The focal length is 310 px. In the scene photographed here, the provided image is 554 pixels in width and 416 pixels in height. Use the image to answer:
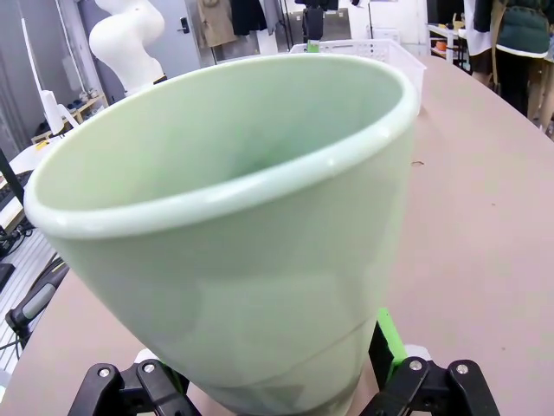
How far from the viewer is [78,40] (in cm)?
284.1

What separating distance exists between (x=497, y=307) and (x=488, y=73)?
206.1cm

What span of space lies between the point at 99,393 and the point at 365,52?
69.0cm

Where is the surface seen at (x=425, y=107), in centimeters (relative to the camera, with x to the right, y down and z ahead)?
(22.7, -17.5, 43.1)

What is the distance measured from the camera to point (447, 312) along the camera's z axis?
17.9 centimetres

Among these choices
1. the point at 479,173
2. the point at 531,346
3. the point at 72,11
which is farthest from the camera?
the point at 72,11

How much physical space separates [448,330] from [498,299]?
0.155 ft

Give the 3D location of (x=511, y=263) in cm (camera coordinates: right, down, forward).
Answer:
(17.8, 3.3, 19.3)

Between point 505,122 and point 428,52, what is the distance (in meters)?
3.60

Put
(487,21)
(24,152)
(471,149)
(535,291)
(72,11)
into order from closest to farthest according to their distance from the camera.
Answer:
(535,291), (471,149), (24,152), (487,21), (72,11)

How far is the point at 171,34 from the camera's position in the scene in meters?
3.06

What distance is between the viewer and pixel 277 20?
3.17m

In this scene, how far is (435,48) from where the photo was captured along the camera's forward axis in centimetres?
238.6

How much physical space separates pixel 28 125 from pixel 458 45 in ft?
12.52

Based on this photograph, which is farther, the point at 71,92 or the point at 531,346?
the point at 71,92

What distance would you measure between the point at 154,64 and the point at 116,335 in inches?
26.92

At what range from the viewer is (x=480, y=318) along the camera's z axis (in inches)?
6.62

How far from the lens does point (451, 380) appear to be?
0.08 meters

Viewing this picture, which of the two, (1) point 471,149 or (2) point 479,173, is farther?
(1) point 471,149

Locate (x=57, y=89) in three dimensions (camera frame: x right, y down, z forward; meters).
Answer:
(-2.287, -1.346, 2.475)

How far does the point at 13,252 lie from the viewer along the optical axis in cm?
57.0

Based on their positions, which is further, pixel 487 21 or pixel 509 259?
pixel 487 21

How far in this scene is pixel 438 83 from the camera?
520 millimetres
